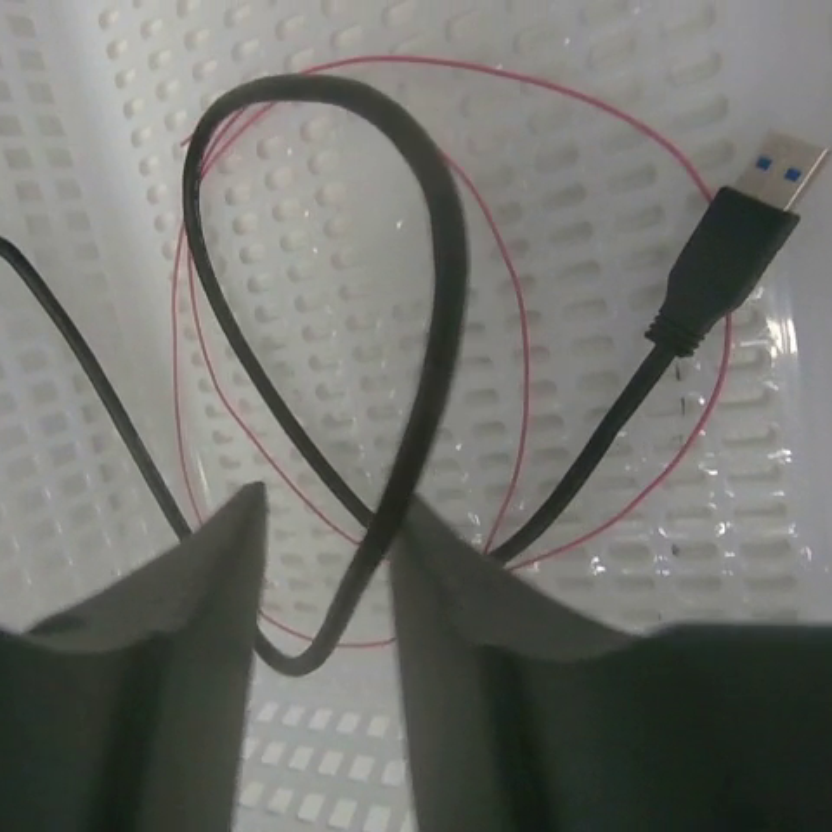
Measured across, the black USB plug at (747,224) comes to 1.6 cm.
